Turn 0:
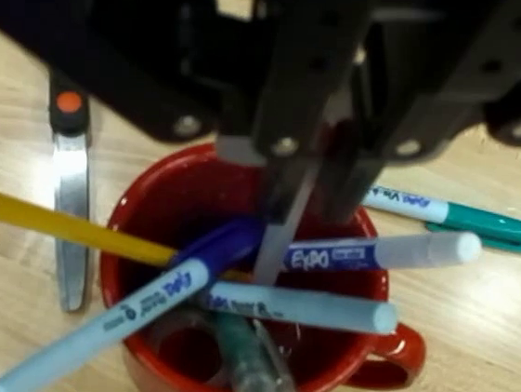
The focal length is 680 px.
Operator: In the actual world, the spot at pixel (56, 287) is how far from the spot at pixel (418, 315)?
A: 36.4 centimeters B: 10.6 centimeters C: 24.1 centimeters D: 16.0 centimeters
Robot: D
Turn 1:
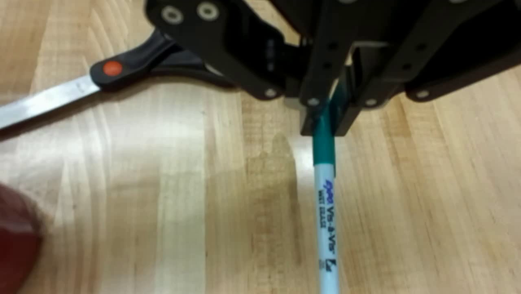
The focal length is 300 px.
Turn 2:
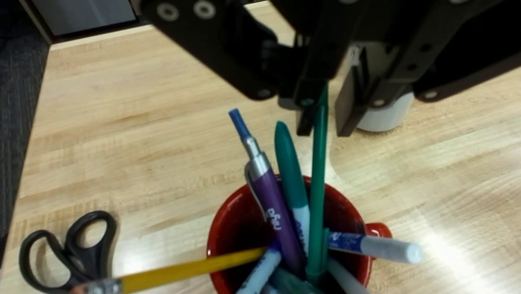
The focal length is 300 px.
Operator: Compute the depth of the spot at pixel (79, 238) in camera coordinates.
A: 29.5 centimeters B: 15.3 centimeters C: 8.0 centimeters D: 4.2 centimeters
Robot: A
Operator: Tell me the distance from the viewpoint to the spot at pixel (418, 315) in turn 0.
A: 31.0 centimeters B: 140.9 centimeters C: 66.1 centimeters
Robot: A
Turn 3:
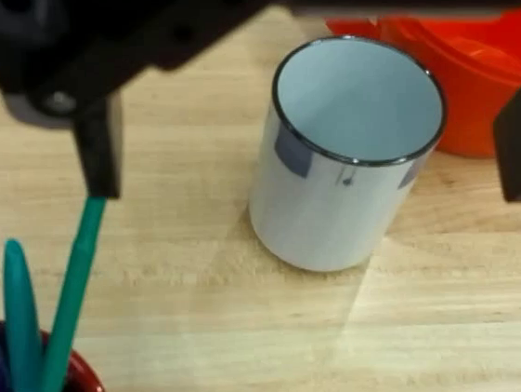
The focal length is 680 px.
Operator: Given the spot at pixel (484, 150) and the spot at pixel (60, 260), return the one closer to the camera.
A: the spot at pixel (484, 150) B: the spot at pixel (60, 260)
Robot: B
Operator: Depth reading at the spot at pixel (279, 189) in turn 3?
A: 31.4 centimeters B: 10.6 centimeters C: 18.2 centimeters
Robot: A
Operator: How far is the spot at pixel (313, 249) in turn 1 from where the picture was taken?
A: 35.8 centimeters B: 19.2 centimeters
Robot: B
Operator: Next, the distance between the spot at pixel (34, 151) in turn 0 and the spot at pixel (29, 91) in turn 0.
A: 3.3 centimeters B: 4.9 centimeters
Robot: A
